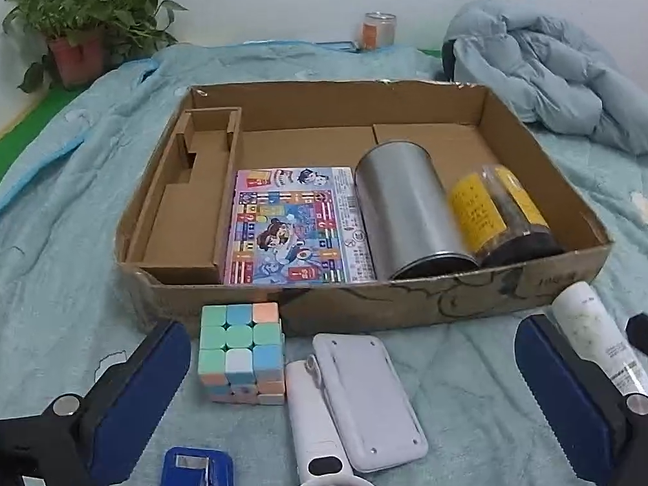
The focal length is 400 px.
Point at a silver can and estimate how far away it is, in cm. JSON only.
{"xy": [412, 231], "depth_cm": 31.2}
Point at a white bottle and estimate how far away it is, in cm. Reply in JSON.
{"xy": [577, 310], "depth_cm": 30.7}
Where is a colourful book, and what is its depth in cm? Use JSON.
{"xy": [297, 228], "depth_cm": 37.1}
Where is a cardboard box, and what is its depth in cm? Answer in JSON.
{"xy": [172, 234], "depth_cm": 33.8}
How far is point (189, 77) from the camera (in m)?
0.787
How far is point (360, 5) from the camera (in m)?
0.992
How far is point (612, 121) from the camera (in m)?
0.611
